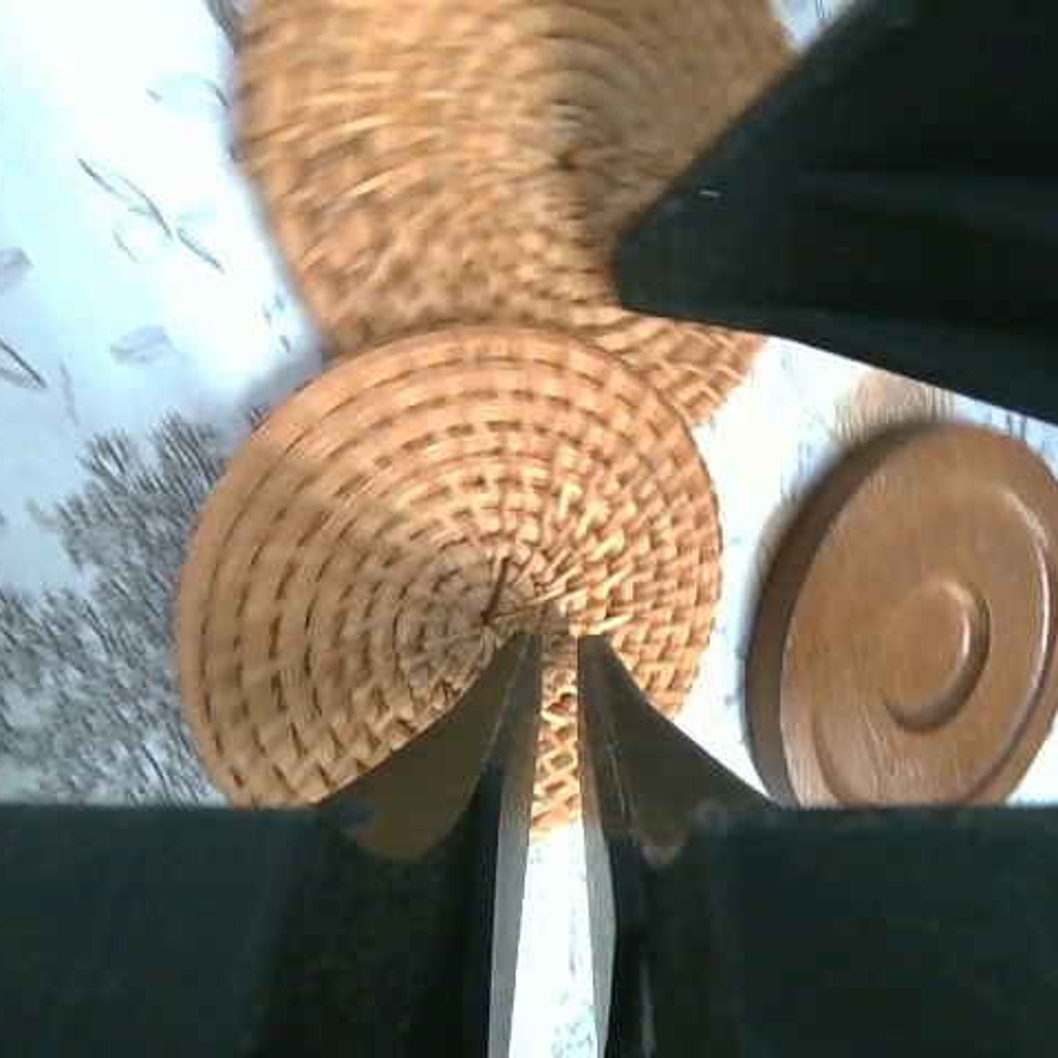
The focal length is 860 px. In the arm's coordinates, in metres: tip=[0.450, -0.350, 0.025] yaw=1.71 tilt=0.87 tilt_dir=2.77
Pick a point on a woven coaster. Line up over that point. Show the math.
Woven coaster: pixel (472, 486)
Going straight down, the gripper lands at: (547, 646)
Error right in the picture ≈ -0.014 m
Error up in the picture ≈ 0.029 m
Picture right, in the arm's axes = (cos(yaw), sin(yaw)) = (cos(1.71), sin(1.71)) = (-0.139, 0.990)
Picture up, in the arm's axes = (-sin(yaw), cos(yaw)) = (-0.990, -0.139)
Move = error right · picture right + error up · picture up = -0.014 · (-0.139, 0.990) + 0.029 · (-0.990, -0.139) = (-0.027, -0.018) m
Goal = tip + move = (0.450, -0.350) + (-0.027, -0.018) = (0.423, -0.368) m
Distance to move = √((-0.027)² + (-0.018)²) = 0.032 m
Lined up already (within 0.02 m)? 0.032 ≥ 0.02, so no
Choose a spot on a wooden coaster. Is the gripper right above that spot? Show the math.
Wooden coaster: pixel (913, 640)
Going straight down, the gripper lands at: (547, 646)
Error right in the picture ≈ 0.104 m
Error up in the picture ≈ -0.014 m
Picture right, in the arm's axes = (cos(yaw), sin(yaw)) = (cos(1.71), sin(1.71)) = (-0.139, 0.990)
Picture up, in the arm's axes = (-sin(yaw), cos(yaw)) = (-0.990, -0.139)
Move = error right · picture right + error up · picture up = 0.104 · (-0.139, 0.990) + (-0.014) · (-0.990, -0.139) = (-0.001, 0.105) m
Goal = tip + move = (0.450, -0.350) + (-0.001, 0.105) = (0.449, -0.245) m
Distance to move = √((-0.001)² + 0.105²) = 0.105 m
Lined up (within 0.02 m)? 0.105 ≥ 0.02, so no
